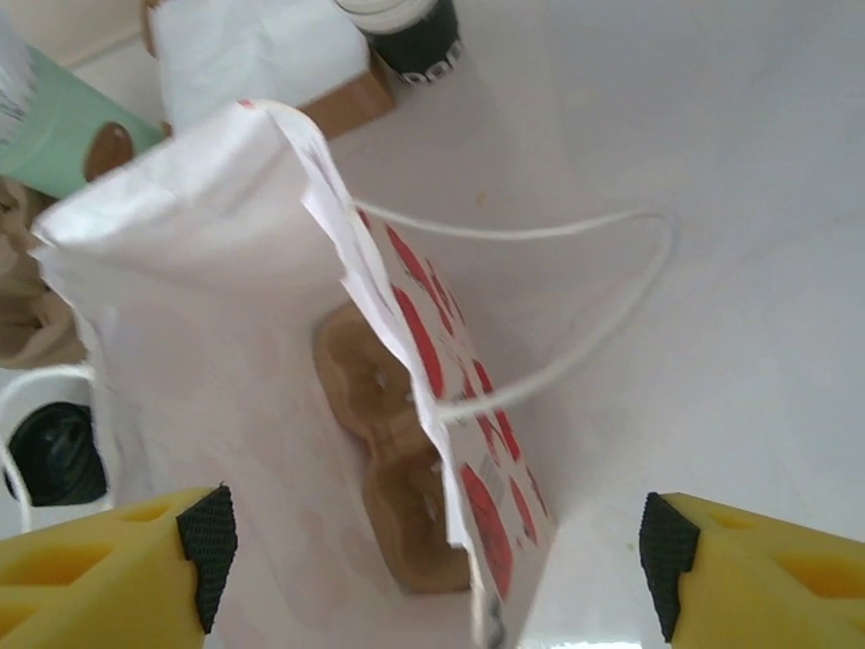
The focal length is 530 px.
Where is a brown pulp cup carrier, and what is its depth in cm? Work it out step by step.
Location: (365, 381)
Edges: (340, 308), (441, 592)
Span in pixels = √((441 - 340)² + (592 - 308)²) = 301 px
Physical span ≈ 21.7 cm
Depth = focal length × physical span / span in pixels = 530 × 21.7 / 301 = 38.2 cm
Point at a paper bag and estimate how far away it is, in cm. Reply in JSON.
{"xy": [203, 260], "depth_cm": 27.1}
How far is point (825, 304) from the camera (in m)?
0.346
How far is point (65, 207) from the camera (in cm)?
21.0
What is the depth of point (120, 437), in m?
0.207
